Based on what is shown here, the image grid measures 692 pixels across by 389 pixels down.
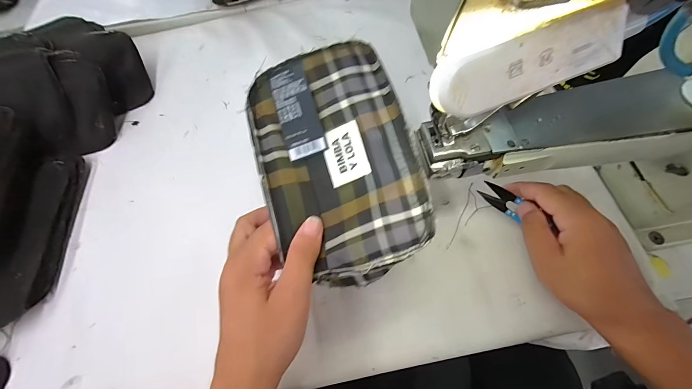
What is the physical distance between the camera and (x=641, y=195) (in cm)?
32.8

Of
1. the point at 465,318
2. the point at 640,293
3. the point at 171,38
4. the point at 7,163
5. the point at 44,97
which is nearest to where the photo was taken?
the point at 640,293

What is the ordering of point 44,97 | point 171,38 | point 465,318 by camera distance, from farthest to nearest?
point 171,38 > point 44,97 > point 465,318

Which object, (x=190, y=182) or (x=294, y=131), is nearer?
(x=294, y=131)

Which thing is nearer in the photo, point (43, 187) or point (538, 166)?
point (538, 166)

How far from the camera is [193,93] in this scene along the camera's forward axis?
470 millimetres

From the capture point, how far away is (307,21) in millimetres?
532

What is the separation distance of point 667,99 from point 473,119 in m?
0.177

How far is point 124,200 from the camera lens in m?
0.387

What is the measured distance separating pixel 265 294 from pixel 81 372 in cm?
24.0

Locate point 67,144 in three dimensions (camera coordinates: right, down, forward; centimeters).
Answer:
(-36.8, -6.6, 40.9)

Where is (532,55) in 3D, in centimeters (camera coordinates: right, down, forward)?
(7.0, -5.2, 11.7)

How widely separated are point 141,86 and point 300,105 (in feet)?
1.139

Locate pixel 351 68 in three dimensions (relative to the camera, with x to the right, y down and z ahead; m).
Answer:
(0.004, -0.110, 0.270)

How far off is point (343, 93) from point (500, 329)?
27.1 cm

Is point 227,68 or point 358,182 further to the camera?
point 227,68

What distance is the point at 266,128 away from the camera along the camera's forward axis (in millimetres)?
279

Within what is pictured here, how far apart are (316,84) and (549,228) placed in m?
0.247

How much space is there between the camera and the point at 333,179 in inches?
10.27

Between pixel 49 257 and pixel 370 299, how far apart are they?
1.168ft

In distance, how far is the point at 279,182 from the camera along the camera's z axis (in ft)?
0.866

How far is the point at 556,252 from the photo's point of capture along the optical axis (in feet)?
0.860

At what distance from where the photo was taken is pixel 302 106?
27.1cm
